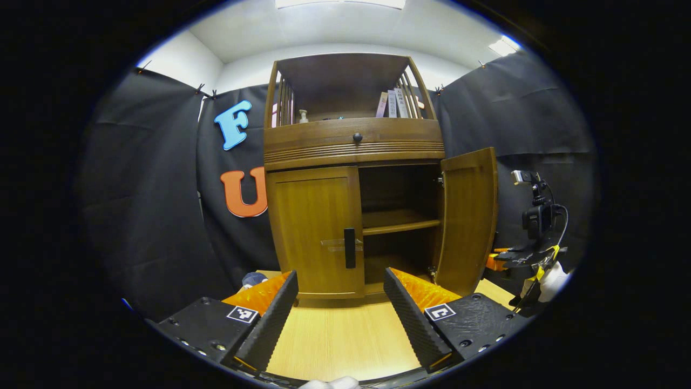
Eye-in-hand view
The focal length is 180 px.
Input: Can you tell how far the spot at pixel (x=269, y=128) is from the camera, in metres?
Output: 0.459 metres
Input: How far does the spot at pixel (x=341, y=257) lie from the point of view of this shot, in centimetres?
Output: 50.8 centimetres
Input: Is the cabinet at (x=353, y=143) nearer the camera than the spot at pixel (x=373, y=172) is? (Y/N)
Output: Y
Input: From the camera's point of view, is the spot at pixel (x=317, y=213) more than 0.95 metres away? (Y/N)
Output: N
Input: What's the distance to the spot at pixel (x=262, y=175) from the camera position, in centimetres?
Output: 87.1 centimetres
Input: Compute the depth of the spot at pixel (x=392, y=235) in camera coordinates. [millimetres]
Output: 874 millimetres
